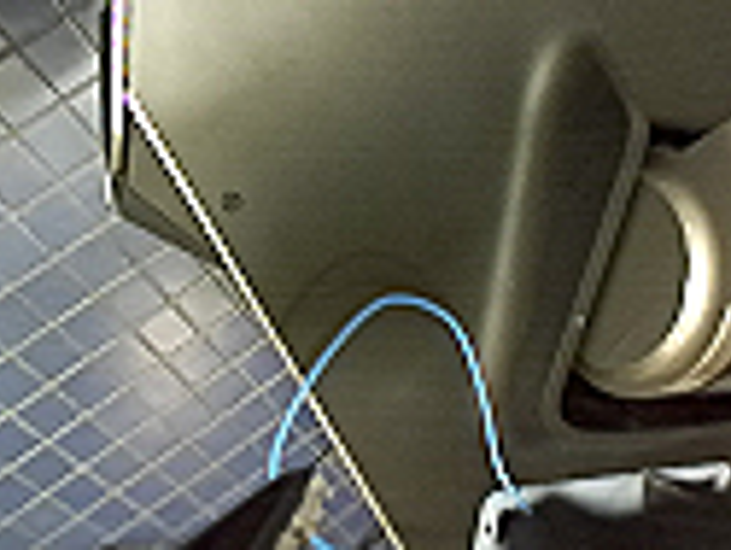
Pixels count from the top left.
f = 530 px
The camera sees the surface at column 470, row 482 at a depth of 32.4 cm.
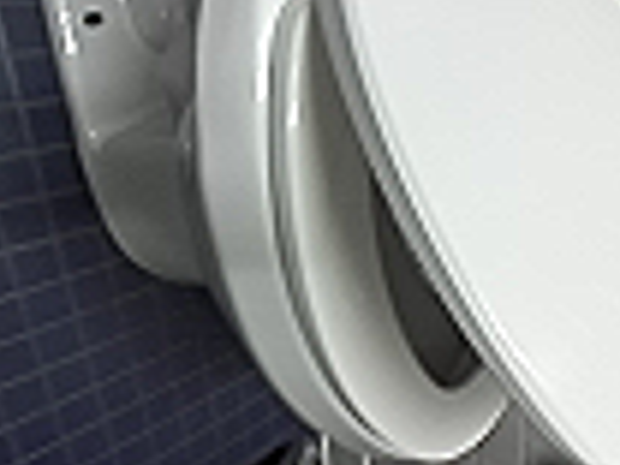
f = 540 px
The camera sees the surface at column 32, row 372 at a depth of 66.5 cm.
